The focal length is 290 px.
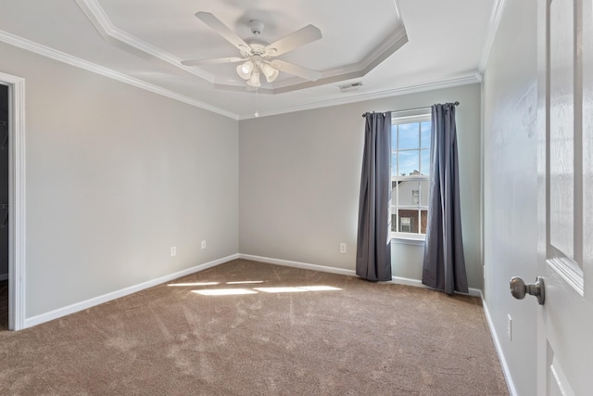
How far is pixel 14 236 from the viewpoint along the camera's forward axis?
2367mm

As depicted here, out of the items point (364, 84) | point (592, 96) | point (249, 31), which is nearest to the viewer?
point (592, 96)

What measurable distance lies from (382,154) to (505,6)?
6.17ft

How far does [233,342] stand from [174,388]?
55 centimetres

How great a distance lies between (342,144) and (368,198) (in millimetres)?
825

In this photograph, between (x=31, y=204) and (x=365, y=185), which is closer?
(x=31, y=204)

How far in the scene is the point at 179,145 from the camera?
12.5ft

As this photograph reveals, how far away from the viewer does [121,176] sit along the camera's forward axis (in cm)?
317

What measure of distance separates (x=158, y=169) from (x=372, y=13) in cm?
281

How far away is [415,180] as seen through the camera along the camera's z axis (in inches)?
144

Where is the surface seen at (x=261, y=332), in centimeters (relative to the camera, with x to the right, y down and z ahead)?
(-28, 109, 240)

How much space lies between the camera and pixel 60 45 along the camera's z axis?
8.11 ft

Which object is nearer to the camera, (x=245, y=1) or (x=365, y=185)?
(x=245, y=1)

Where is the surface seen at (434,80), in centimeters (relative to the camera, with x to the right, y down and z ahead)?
(153, -131, 327)

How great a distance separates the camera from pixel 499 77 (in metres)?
2.03

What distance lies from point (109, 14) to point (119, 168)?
4.92 ft

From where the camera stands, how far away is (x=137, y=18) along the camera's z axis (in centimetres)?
225

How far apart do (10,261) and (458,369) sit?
3447 millimetres

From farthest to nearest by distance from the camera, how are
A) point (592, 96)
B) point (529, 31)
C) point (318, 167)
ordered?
point (318, 167)
point (529, 31)
point (592, 96)

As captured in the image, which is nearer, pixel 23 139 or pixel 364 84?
pixel 23 139

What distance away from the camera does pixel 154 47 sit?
8.91 ft

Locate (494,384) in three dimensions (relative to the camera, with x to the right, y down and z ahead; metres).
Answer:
(1.19, 1.12, 1.77)

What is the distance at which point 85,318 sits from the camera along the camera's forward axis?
263 cm
